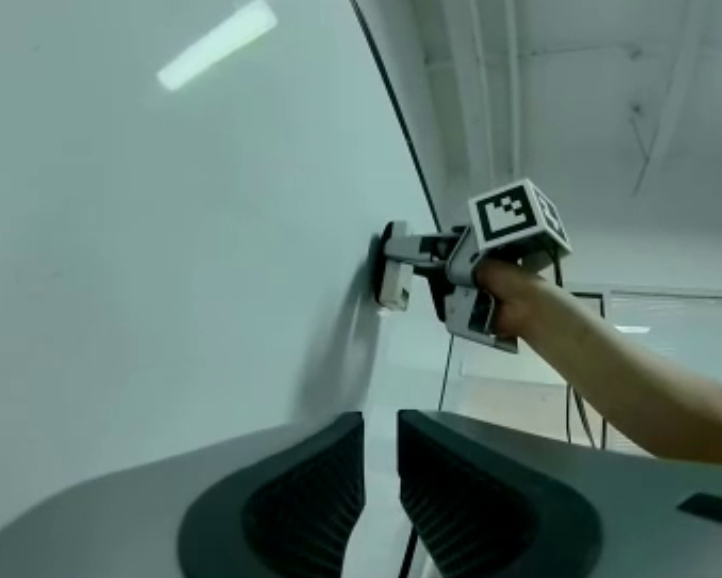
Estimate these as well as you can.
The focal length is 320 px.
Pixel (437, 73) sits 1.94 m from the camera.
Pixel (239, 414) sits 0.23 m from the camera.
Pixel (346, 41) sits 0.32 m from the camera.
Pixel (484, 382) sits 2.15 m from the camera.
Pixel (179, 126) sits 0.17 m from the camera.
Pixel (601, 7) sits 1.21 m from the camera.
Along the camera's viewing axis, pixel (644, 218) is 1.93 m out.
